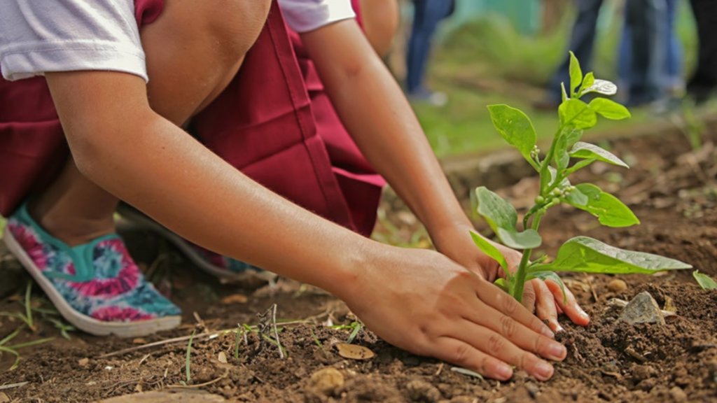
- If I drew a straight line from the green leaf at x=606, y=259 to the small rock in soil at x=643, y=310, how long would it be (millimeters)? Roughly is fine.
- ~99 mm.
- Looking at this photo, what's the depth of pixel x=378, y=33 (millimeters)? Roughly is fine.
- ~1297 mm.
- What's the z-distance of pixel x=72, y=87 from the camera (millimeters)? Roughly is fine.
- ~889 mm.
- Tell me if the small rock in soil at x=643, y=310 is nearer to the camera than 1500 mm.
- Yes.
- Checking: how far is the green leaf at x=606, y=259 from my camera right now (millimeters)? Roughly is fine.
- ~863 mm.
- From the camera, how far is the green seedling at x=564, y=192 (millimeters)? Roughly is fine.
- ~873 mm.
- Work out how far pixel x=157, y=133 is from the camera's viewpoint. Report lengths in millimeters. Roughly is fine.
- ~884 mm.
- What's the distance from my viewpoint to pixel x=22, y=229 (millimeters)? Roughly is fine.
- ~1194 mm.
